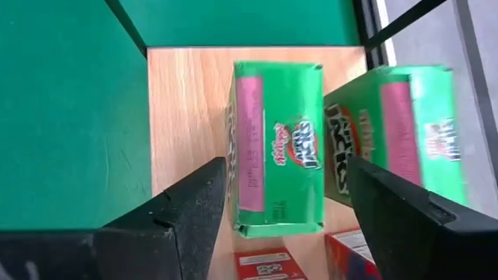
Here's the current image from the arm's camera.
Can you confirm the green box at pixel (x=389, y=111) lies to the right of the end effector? Yes
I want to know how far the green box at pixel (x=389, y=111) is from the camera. 13.0 centimetres
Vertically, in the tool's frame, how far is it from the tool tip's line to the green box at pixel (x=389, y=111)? 1.6 centimetres up
